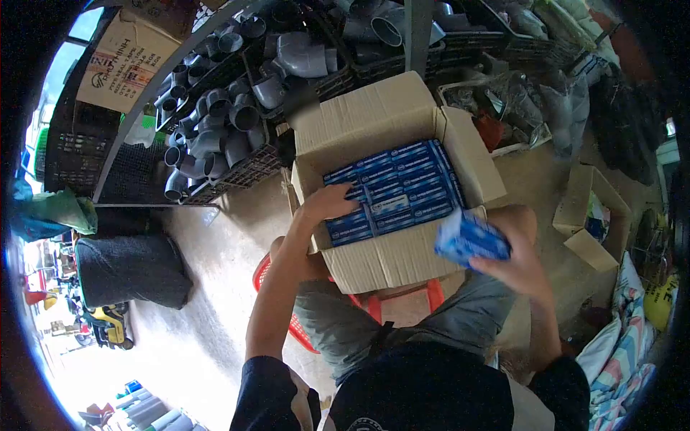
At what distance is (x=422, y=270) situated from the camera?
0.403 m

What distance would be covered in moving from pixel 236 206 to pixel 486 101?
4.239 feet

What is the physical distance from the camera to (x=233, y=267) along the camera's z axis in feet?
3.649

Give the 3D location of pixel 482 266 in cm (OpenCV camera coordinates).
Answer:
(18.7, 6.6, 26.5)

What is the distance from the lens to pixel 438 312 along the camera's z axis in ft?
1.502

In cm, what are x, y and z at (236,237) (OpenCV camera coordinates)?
(-63.7, 10.2, 112.8)

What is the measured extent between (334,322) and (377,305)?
0.387 metres

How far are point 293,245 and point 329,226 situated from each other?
6.75 inches

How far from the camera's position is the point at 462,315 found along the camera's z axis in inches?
16.02

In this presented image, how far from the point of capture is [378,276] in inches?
16.78

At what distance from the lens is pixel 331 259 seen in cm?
43.6

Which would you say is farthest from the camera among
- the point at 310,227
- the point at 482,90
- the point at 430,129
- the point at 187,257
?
the point at 187,257

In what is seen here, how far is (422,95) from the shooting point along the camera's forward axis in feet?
1.292

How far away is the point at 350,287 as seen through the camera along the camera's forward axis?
1.460 ft

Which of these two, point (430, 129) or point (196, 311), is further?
point (196, 311)

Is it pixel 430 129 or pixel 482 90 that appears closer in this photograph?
pixel 430 129

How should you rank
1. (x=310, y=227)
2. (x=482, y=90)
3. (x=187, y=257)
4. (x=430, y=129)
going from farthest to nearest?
(x=187, y=257), (x=482, y=90), (x=430, y=129), (x=310, y=227)

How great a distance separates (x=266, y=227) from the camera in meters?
1.072

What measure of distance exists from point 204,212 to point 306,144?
107.6cm

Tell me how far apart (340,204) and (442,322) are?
1.143 feet

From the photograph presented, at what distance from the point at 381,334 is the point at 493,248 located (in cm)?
32.0

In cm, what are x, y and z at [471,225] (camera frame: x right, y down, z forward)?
(16.2, 0.8, 26.2)
